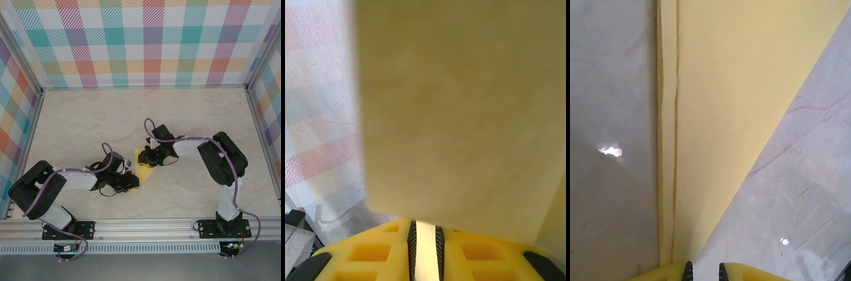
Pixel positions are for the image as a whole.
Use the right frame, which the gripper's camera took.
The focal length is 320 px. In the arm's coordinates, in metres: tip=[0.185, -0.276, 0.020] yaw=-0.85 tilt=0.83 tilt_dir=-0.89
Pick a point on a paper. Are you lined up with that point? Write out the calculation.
Paper: at (739, 85)
Where the gripper would land if it went straight down: (689, 267)
Offset right in the picture ≈ 0.019 m
Offset up in the picture ≈ 0.052 m
Picture right, in the arm's axes = (cos(yaw), sin(yaw)) = (cos(-0.85), sin(-0.85)) = (0.660, -0.751)
Picture up, in the arm's axes = (-sin(yaw), cos(yaw)) = (0.751, 0.660)
Move = offset right · picture right + offset up · picture up = 0.019 · (0.660, -0.751) + 0.052 · (0.751, 0.660) = (0.052, 0.020) m
Goal = tip + move = (0.185, -0.276) + (0.052, 0.020) = (0.237, -0.256) m
Distance to move = √(0.052² + 0.020²) = 0.056 m
Lined up (within 0.02 m)? 0.056 ≥ 0.02, so no
